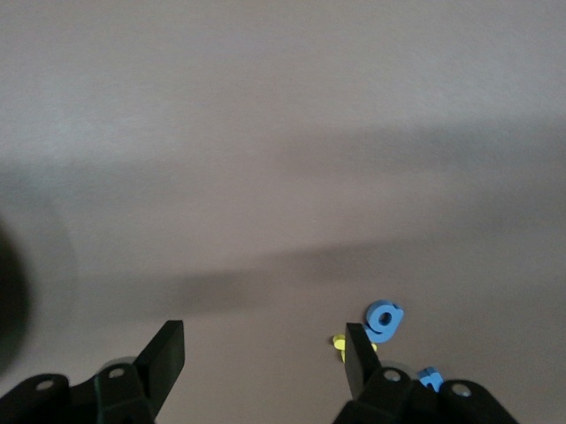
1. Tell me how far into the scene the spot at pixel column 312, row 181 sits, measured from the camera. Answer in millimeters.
roughly 241 millimeters
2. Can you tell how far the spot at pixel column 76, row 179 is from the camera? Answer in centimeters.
roughly 23.0 centimeters
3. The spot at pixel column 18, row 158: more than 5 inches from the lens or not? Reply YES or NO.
YES
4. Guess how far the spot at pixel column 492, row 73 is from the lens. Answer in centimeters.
roughly 23.2 centimeters
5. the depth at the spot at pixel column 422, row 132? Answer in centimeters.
roughly 23.8 centimeters
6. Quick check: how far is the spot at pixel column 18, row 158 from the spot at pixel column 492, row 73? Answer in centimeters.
roughly 32.4 centimeters
